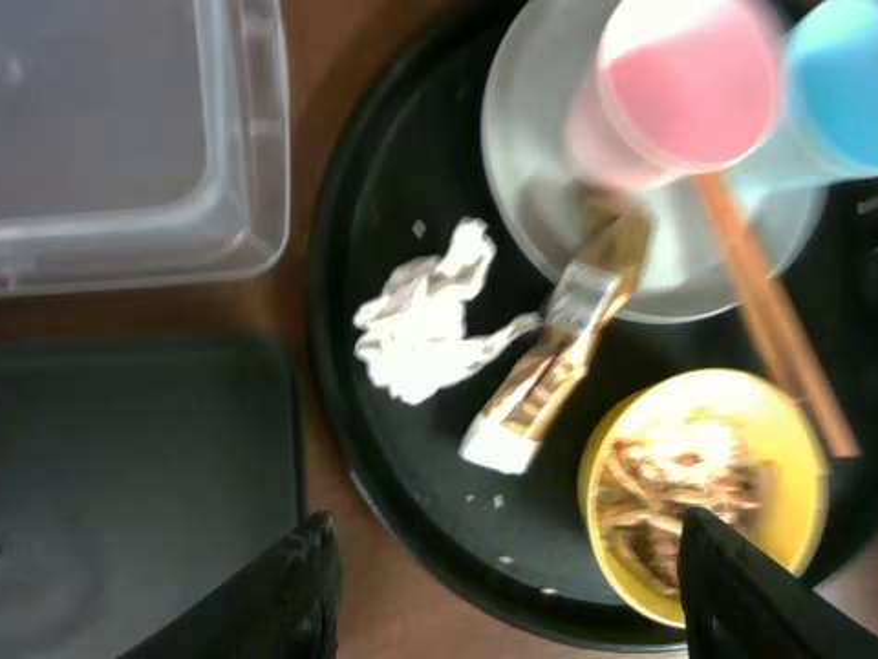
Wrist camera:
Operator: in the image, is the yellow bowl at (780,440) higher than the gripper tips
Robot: yes
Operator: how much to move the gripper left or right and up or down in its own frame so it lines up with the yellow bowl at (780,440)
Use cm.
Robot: right: 13.5 cm and down: 10.9 cm
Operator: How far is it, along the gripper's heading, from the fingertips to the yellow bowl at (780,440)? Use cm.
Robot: 17.4 cm
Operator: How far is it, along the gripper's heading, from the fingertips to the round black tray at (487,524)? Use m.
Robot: 0.155 m
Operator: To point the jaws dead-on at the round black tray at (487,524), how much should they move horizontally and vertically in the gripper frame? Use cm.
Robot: left: 1.3 cm and down: 14.8 cm
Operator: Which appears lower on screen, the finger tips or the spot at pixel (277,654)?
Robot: the spot at pixel (277,654)
